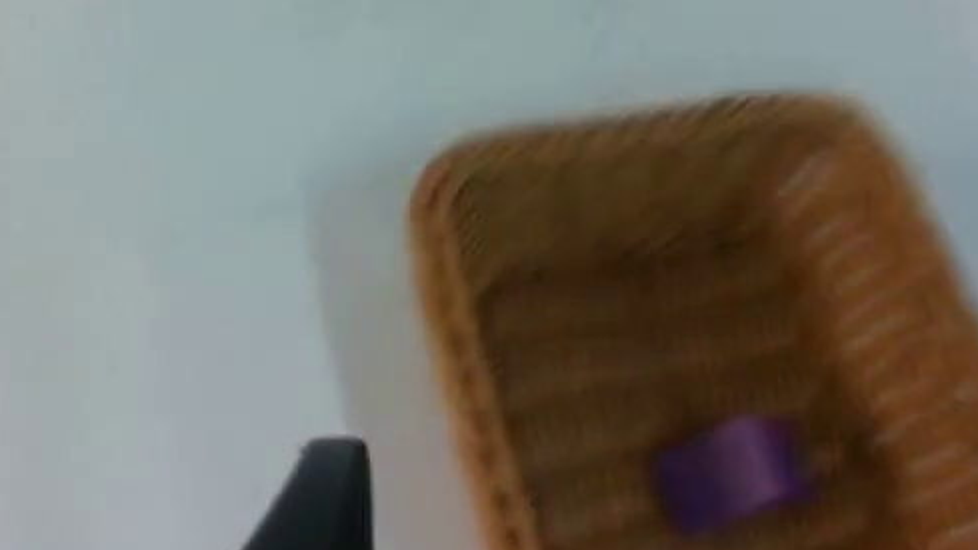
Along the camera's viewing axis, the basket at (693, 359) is 48.3 cm out.
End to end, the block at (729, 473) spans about 5.4 cm.
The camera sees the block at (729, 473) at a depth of 44.5 cm.
